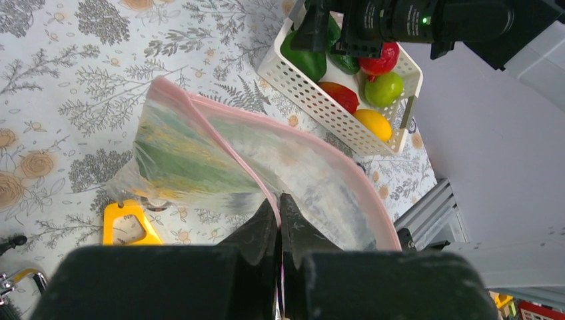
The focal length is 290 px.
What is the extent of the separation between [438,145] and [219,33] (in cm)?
57.7

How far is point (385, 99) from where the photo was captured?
55.5 cm

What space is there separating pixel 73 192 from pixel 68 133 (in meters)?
0.07

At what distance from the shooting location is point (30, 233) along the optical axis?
1.001ft

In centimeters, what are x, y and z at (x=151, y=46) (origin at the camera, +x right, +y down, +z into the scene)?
(-18.2, -16.0, 39.1)

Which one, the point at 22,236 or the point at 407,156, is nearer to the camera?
the point at 22,236

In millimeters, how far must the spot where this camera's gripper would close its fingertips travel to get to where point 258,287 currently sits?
101

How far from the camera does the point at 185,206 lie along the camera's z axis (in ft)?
1.28

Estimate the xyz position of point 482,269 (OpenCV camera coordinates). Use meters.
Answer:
(0.266, 0.142, 0.381)

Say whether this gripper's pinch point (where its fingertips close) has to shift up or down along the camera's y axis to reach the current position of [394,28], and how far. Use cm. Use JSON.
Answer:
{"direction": "up", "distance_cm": 17.2}

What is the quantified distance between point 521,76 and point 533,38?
0.03 metres

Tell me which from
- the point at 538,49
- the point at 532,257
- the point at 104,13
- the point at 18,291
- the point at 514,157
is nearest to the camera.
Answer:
the point at 538,49

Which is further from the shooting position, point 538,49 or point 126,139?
point 126,139

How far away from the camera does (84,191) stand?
0.33 meters

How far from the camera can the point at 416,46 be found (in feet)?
2.15

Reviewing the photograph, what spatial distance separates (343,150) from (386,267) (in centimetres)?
53.5

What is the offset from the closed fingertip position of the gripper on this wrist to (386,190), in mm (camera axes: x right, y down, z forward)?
(221, 39, 460)

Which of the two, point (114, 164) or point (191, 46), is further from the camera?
point (191, 46)

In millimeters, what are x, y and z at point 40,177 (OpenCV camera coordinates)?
(-270, 16, 315)

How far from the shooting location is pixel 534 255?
329mm

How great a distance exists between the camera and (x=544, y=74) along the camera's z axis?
0.25m

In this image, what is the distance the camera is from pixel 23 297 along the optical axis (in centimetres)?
29.6

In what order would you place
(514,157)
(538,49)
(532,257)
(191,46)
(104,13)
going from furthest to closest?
(514,157), (191,46), (104,13), (532,257), (538,49)

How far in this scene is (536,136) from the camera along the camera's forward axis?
1.824 feet

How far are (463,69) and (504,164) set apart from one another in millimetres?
227

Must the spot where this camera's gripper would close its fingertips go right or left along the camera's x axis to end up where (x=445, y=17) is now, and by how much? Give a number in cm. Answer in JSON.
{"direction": "right", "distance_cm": 15.7}

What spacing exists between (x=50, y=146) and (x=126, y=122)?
84 mm
